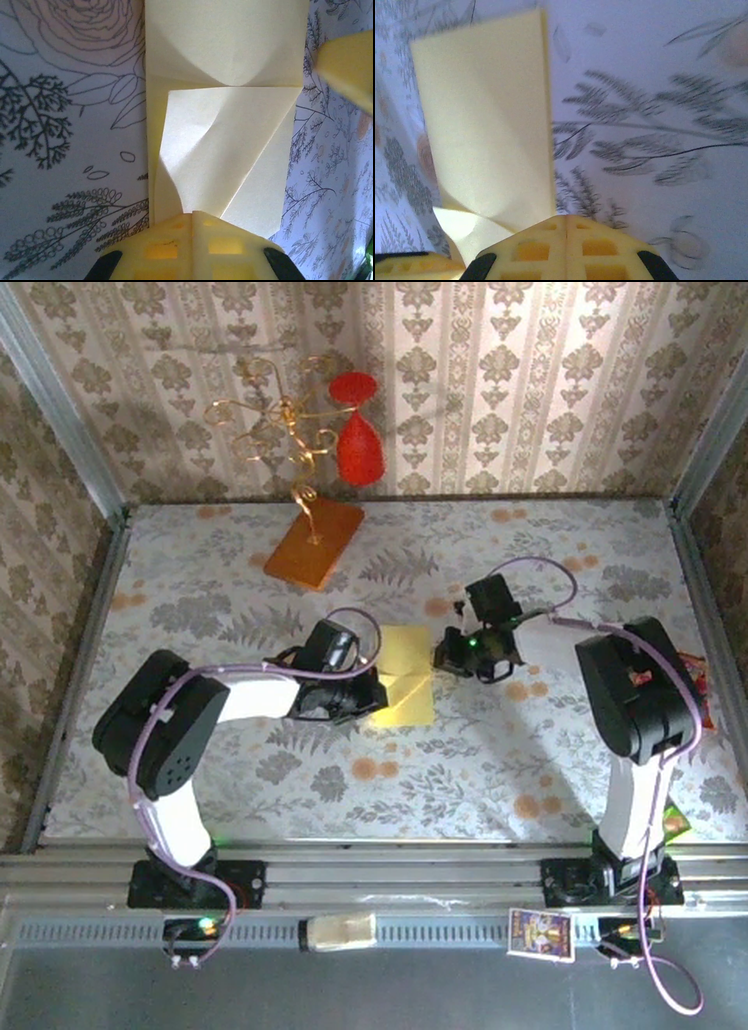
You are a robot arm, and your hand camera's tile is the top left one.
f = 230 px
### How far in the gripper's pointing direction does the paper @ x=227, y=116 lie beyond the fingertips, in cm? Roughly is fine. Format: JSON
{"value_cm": 2}

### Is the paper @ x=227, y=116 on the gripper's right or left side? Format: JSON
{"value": "right"}

